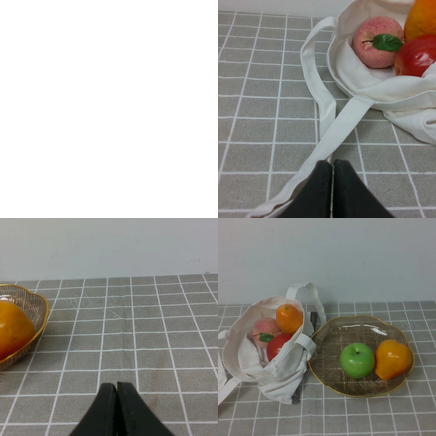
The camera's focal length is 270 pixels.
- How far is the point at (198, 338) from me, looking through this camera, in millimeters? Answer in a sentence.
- The depth of the point at (198, 338) is 389 millimetres.
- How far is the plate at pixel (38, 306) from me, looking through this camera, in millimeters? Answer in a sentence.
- The depth of the plate at pixel (38, 306) is 438 millimetres.
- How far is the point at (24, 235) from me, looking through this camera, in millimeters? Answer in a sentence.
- The depth of the point at (24, 235) is 528 millimetres.
